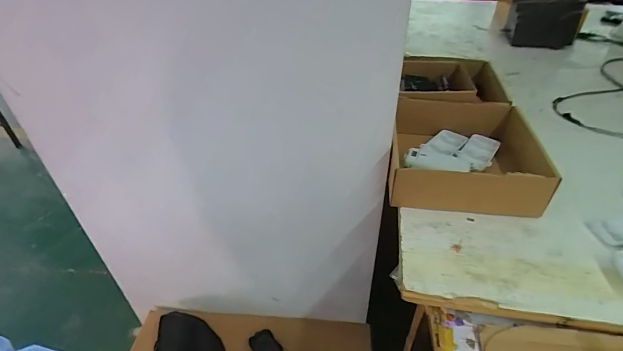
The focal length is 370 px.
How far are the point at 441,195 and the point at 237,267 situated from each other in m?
0.439

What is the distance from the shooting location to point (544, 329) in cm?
40.2

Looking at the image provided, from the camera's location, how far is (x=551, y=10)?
0.895 m

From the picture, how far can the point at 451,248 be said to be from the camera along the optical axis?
463 mm

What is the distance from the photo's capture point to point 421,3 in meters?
1.093

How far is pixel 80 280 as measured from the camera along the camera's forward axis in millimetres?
1293

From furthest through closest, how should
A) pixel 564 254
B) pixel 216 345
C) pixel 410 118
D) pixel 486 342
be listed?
pixel 216 345 > pixel 410 118 > pixel 564 254 > pixel 486 342

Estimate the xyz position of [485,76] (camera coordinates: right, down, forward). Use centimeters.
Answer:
(36.2, -20.6, 77.5)

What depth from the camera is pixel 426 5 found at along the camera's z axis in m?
1.087

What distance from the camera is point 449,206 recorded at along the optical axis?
20.10 inches

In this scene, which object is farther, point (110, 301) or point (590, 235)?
point (110, 301)

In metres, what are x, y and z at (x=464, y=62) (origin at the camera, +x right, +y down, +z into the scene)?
(0.307, -0.227, 0.749)

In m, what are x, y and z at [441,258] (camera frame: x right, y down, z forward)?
(0.157, 0.100, 0.449)

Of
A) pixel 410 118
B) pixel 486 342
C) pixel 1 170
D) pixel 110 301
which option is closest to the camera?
pixel 486 342

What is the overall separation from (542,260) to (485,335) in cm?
12.3

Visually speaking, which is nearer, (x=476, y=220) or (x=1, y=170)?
(x=476, y=220)

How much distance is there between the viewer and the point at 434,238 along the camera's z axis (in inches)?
18.66

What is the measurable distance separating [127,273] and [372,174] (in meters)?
0.565

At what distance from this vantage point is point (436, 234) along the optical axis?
480mm

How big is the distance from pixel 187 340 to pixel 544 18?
1.113 metres

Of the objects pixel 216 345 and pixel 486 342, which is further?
pixel 216 345

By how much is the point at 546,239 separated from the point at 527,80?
0.480 metres

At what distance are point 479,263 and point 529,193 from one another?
114 mm
